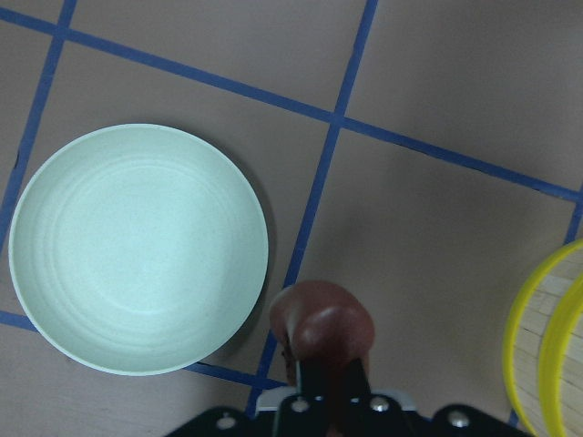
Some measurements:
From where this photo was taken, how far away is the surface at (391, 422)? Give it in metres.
0.107 m
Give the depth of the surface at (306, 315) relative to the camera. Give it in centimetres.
13.7 cm
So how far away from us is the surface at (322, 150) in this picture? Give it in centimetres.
37.1 cm
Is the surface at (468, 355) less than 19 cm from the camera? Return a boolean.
False
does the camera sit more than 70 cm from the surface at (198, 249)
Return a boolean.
False
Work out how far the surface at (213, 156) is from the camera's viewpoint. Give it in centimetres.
34.6 cm
